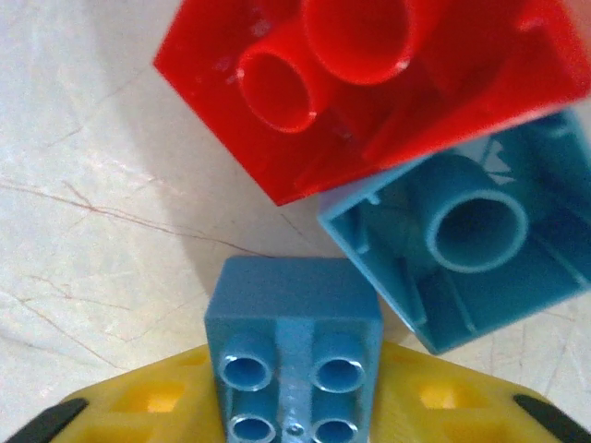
Report the depth value at the blue brick at (293,323). In centimeters, please.
=> I'd say 6.5 cm.
Find the worktop. Give the pixel, then the depth in centimeters.
=> (102,231), 8.2 cm
Please report the distance between the lens and the spot at (198,427). In centimeters, please.
=> Looks like 6.2 cm.
How far does the camera sit from the spot at (32,272) in centimeters?
=> It's about 9.0 cm away.
